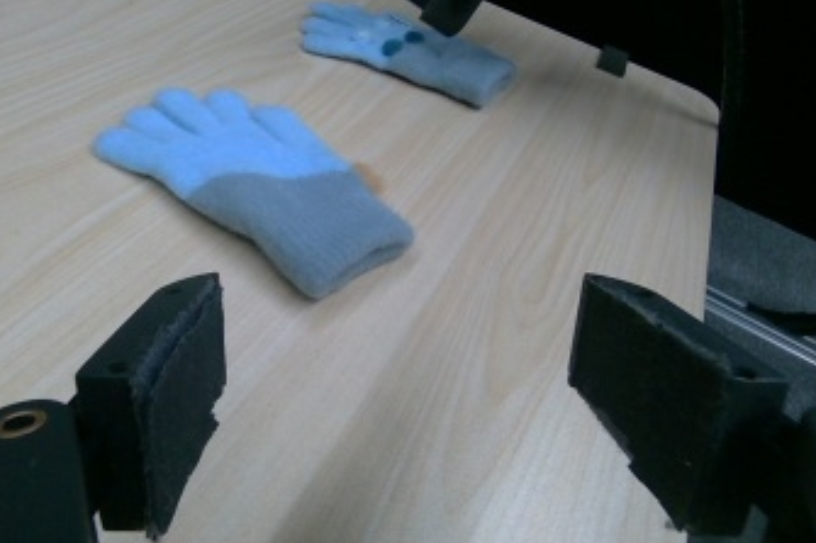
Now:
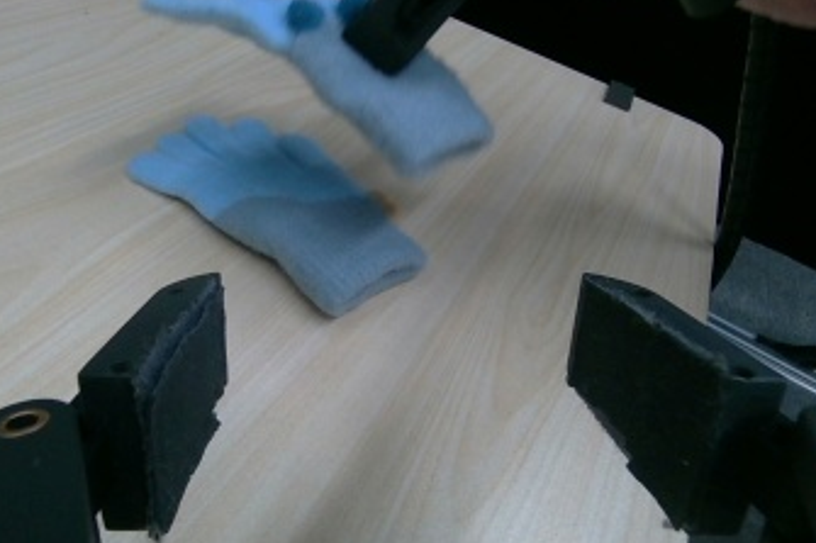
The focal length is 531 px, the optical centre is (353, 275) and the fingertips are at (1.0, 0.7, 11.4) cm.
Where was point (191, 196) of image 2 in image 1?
[162, 174]
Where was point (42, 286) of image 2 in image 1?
[2, 274]
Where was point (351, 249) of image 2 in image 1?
[334, 227]
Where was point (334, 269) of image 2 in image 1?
[316, 248]
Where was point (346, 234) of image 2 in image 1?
[329, 211]
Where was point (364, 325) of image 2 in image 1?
[348, 306]
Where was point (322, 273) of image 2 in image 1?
[303, 254]
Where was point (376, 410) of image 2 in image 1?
[362, 397]
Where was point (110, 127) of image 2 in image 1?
[75, 102]
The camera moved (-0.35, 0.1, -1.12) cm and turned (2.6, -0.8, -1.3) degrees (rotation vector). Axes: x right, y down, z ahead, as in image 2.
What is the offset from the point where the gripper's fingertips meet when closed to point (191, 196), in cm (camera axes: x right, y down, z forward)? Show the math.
Match in image 1: (162, 174)
Lens distortion: small
Corrected for the turn = (162, 174) rotated by (-2.6, 0.8, 1.3) degrees = (174, 195)
Parallax in x = 174 − 191 = -17 px
Pixels from centre = 174 − 353 = -179 px
Depth = (focal length × move right − pixels from centre × move ahead) ÷ parallax = (531 × (-0.35) − (-179) × (-1.12)) ÷ (-17) = (-185.85 − 200.48) ÷ (-17) = -386.33 ÷ (-17) = 22.7 cm
Right of the camera = (x − centre x) × depth ÷ focal length = (191 − 353) × 22.7 ÷ 531 = -6.9 cm
Down from the camera = (y − centre y) × depth ÷ focal length = (196 − 275) × 22.7 ÷ 531 = -3.4 cm
From the fingertips = (right, down, depth) − fingertips = (-6.9, -3.4, 22.7) − (1.0, 0.7, 11.4) = (-7.9, -4.1, 11.3) cm
Between the fingers? no
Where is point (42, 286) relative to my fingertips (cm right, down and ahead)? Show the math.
Match in image 1: (2, 274)
Lens distortion: small
Corrected for the turn = (2, 274) rotated by (-2.6, 0.8, 1.3) degrees = (12, 290)
Parallax in x = 12 − 42 = -30 px
Pixels from centre = 12 − 353 = -341 px
Depth = (focal length × move right − pixels from centre × move ahead) ÷ parallax = (531 × (-0.35) − (-341) × (-1.12)) ÷ (-30) = (-185.85 − 381.92) ÷ (-30) = -567.77 ÷ (-30) = 18.9 cm
Right of the camera = (x − centre x) × depth ÷ focal length = (42 − 353) × 18.9 ÷ 531 = -11.1 cm
Down from the camera = (y − centre y) × depth ÷ focal length = (286 − 275) × 18.9 ÷ 531 = 0.4 cm
From the fingertips = (right, down, depth) − fingertips = (-11.1, 0.4, 18.9) − (1.0, 0.7, 11.4) = (-12.1, -0.3, 7.5) cm
Between the fingers? no
